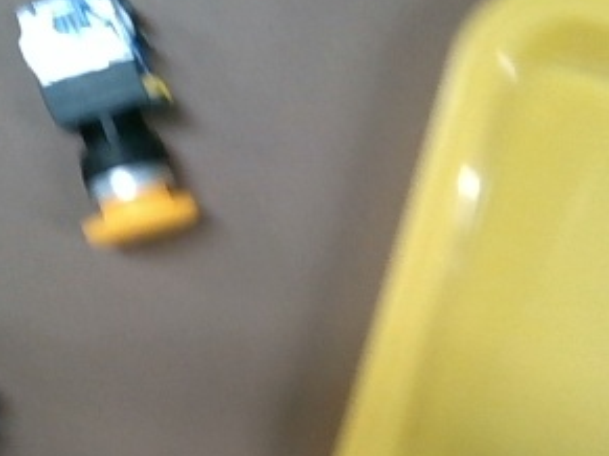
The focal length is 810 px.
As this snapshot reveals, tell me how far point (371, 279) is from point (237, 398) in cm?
6.5

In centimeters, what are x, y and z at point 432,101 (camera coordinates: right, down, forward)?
(4.4, -4.4, 29.1)

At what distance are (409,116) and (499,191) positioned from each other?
41 millimetres

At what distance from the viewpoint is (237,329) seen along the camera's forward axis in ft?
0.96

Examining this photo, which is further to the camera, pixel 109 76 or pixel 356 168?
pixel 356 168

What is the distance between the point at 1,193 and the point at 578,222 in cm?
20.7

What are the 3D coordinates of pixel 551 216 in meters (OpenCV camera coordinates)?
(0.087, -0.004, 0.292)

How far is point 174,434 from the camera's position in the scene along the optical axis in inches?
11.54

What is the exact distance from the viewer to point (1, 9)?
11.37 inches

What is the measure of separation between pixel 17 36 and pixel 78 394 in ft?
0.43

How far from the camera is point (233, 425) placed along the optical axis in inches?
11.54

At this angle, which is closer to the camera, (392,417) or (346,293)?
(392,417)

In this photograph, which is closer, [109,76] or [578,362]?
[109,76]

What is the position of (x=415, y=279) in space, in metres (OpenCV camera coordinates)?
(0.036, 0.017, 0.267)

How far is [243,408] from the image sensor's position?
29.3cm

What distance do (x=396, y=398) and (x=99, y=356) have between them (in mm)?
109

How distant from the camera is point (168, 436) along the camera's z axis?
293mm

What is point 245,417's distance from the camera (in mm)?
293

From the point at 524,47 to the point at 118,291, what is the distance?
0.16 m

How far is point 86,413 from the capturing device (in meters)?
0.29

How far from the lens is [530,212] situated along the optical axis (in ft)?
0.96
